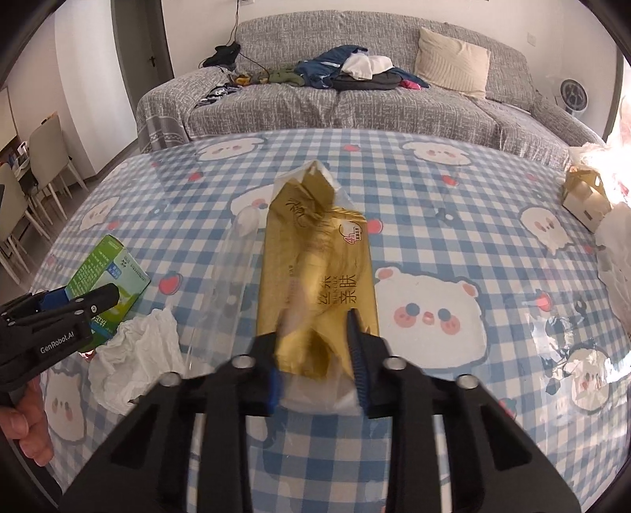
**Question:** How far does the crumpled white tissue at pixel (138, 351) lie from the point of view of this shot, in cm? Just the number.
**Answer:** 13

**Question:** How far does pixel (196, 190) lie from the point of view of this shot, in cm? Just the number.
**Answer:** 28

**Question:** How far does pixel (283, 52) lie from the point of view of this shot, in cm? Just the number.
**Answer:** 100

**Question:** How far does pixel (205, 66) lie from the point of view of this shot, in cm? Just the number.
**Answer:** 104

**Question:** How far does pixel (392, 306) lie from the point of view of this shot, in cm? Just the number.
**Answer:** 17

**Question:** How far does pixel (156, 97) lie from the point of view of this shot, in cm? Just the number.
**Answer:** 69

